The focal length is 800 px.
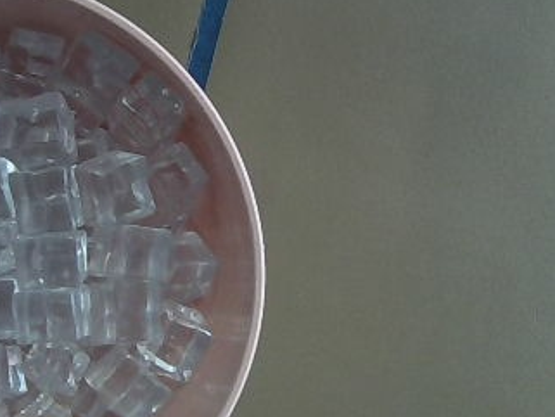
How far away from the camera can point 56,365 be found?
0.311 m

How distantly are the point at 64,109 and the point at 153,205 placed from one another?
4.9 cm

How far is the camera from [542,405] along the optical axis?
0.378 m

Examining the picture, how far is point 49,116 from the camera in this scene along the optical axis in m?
0.293

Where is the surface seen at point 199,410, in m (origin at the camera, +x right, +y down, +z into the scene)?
(-0.029, 0.075, 0.293)

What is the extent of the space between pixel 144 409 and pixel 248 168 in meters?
0.114

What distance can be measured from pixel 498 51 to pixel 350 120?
0.236 feet

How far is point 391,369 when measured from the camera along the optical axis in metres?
0.371

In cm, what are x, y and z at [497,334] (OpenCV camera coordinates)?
(10.0, 5.8, 37.4)

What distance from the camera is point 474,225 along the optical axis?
36.8cm

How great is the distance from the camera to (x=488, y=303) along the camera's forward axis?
37.2 centimetres

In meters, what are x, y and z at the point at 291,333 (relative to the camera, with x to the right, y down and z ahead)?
(0.006, 0.057, 0.366)

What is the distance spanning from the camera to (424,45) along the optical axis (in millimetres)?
359

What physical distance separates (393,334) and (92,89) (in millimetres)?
177

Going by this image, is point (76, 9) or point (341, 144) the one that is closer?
point (76, 9)

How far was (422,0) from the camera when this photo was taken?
14.07 inches

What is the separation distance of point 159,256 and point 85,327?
4.0 centimetres

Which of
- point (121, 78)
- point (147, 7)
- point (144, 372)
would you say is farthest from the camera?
point (147, 7)

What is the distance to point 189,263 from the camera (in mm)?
312

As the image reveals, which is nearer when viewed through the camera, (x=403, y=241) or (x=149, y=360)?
(x=149, y=360)

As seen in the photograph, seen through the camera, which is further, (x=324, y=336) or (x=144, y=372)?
(x=324, y=336)

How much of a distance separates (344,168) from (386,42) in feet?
0.192

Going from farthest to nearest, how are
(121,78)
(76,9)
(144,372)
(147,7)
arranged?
(147,7) → (144,372) → (121,78) → (76,9)
